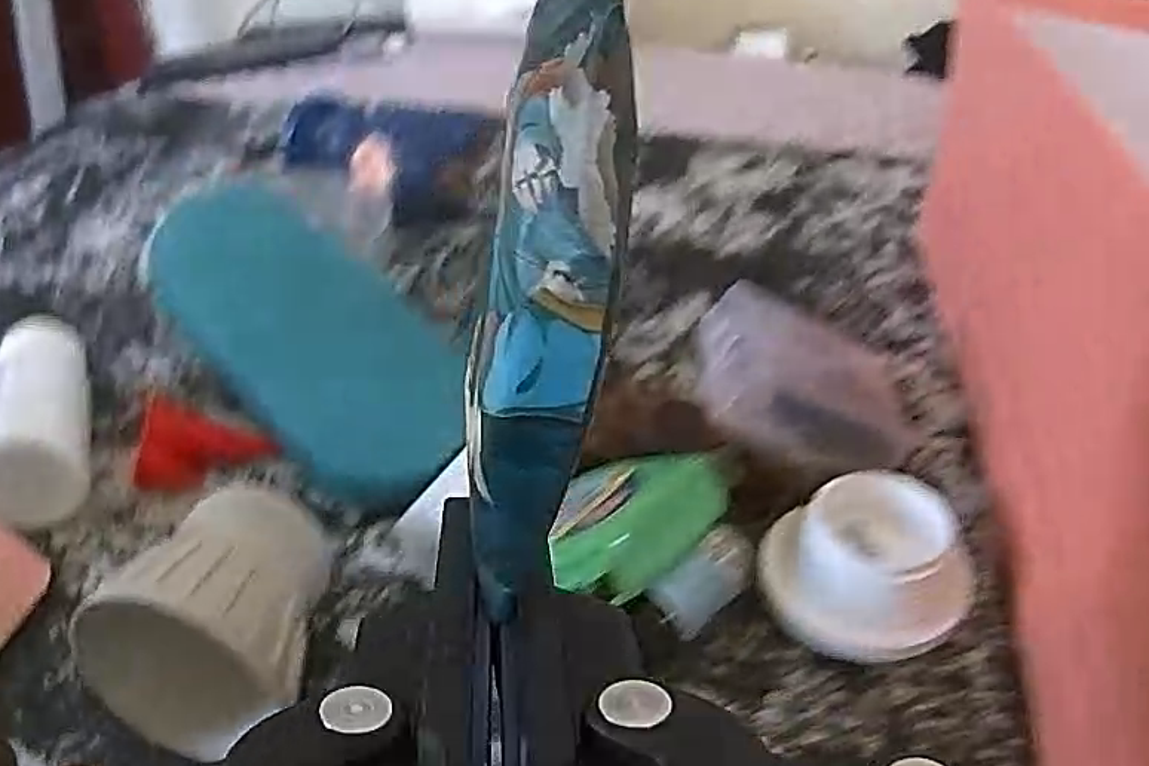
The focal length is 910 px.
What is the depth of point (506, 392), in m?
0.089
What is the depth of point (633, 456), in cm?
26.4
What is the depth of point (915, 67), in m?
0.609
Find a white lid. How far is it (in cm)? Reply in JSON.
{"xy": [869, 566], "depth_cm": 22.4}
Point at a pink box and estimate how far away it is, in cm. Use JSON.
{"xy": [1136, 477], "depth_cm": 16.7}
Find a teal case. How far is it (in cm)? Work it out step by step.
Location: (305, 343)
Edge pixels: (238, 403), (381, 267)
Size in the image = sqrt((381 - 238)^2 + (403 - 267)^2) = 197 px
Actual size: about 7.0 cm
Depth = focal length * actual size / size in the image = 910 * 7.0 / 197 = 32.3 cm
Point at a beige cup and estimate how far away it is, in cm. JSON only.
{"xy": [201, 625], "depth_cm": 19.3}
